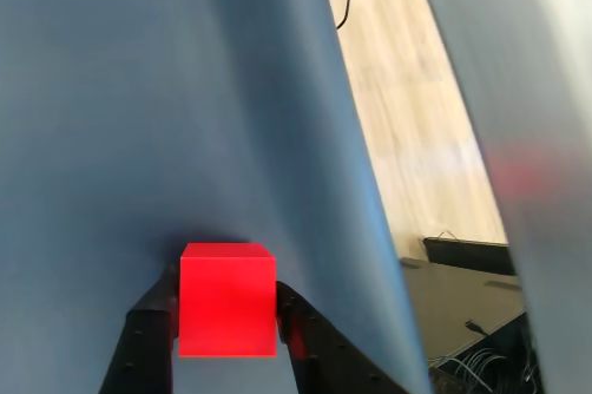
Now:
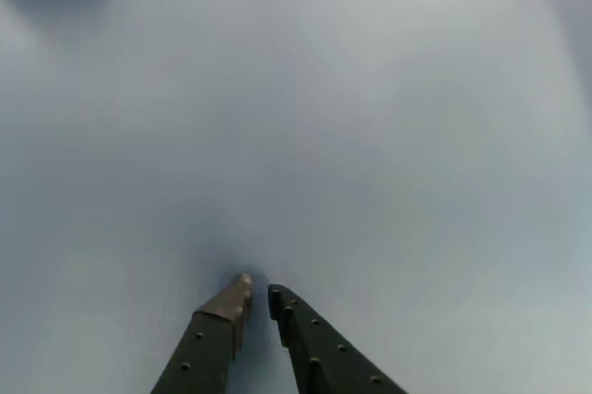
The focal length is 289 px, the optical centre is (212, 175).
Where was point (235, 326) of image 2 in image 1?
on the gripper
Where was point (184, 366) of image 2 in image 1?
on the gripper
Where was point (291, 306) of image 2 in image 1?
on the gripper
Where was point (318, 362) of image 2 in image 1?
on the gripper
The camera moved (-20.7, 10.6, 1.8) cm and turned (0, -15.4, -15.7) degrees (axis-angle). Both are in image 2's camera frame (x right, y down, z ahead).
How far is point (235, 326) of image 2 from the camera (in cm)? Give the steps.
Same point in image 1: it moves with the camera, so can't triangulate
Depth ≈ 9.5 cm
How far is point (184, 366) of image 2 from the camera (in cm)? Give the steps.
Same point in image 1: it moves with the camera, so can't triangulate
Depth ≈ 7.8 cm
